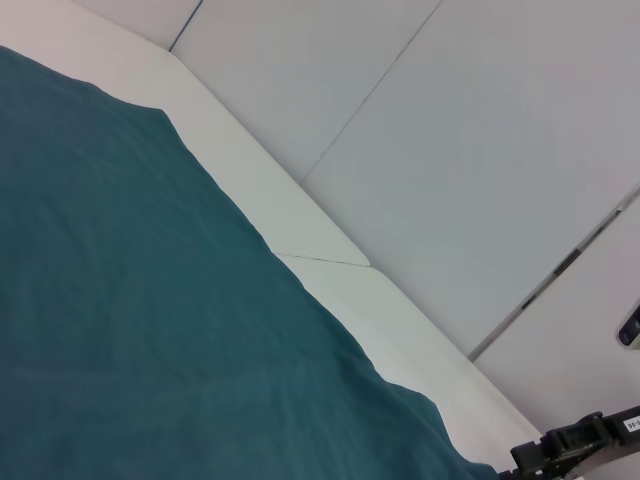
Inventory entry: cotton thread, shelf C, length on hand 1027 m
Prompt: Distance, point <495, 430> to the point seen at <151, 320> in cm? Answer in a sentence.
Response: distance from point <495, 430> to the point seen at <151, 320> is roughly 43.2 cm

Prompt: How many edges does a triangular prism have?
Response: nine edges

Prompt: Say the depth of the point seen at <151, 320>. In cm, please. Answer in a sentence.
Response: The estimated depth of the point seen at <151, 320> from the camera is 39.9 cm.

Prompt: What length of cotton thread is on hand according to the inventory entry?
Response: The entry lists 1027 m of cotton thread on hand.

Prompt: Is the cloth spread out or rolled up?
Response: spread out

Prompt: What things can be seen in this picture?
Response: A large teal cloth, a white surface, pale wall panels, and some black equipment at the right edge.

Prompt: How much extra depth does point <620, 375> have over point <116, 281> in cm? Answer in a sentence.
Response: Subtracting the depth of point <116, 281> from that of point <620, 375> gives 32.8 cm.

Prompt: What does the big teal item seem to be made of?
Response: It seems to be made of soft fabric.

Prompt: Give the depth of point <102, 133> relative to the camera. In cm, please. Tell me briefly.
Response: Looking through the camera, point <102, 133> is about 59.3 cm away.

